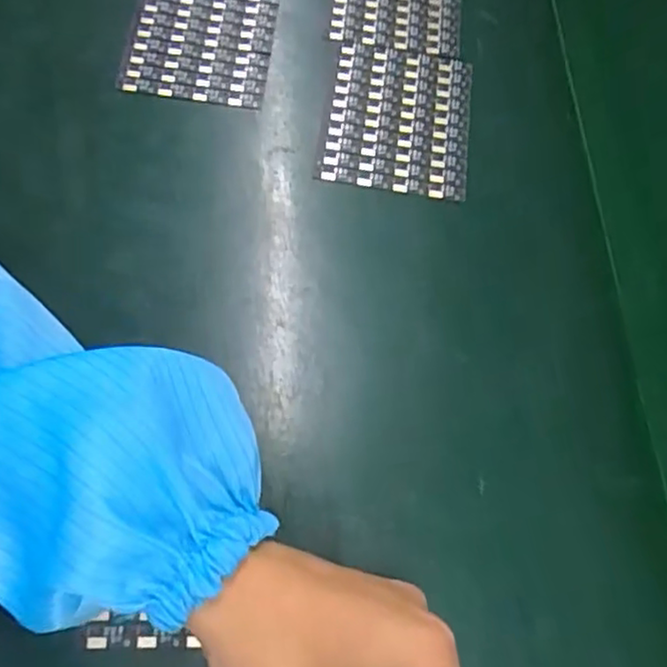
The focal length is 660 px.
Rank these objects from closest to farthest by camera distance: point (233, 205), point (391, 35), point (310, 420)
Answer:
point (310, 420) → point (233, 205) → point (391, 35)

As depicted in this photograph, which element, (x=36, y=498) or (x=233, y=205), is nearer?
(x=36, y=498)

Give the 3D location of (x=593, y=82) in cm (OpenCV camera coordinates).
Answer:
(41.7, -40.6, 107.6)

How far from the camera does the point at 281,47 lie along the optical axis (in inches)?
15.63

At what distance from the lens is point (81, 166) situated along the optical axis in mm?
350

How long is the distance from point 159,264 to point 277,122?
0.109 meters

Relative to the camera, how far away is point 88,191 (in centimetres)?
34.8

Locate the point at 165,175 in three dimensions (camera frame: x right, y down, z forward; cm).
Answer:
(-9.2, -8.7, 35.7)

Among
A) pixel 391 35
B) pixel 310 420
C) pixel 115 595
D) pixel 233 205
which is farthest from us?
pixel 391 35

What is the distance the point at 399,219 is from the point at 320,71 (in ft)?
0.362

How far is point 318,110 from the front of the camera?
38.0 cm

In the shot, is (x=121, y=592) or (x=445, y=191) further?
(x=445, y=191)

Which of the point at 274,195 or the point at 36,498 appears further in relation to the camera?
the point at 274,195

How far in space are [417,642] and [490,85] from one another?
32.2 centimetres

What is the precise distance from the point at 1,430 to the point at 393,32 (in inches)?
12.96

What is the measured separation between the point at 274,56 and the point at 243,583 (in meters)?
0.307

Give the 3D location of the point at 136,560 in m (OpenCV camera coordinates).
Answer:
(-0.061, 0.069, 0.202)

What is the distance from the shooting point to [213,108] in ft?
1.232

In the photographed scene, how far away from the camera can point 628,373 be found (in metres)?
0.343

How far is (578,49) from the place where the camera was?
3.371ft

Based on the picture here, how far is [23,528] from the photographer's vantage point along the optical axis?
0.212m

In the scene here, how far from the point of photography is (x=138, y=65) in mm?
379

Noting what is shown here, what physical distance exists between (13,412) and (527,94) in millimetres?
337
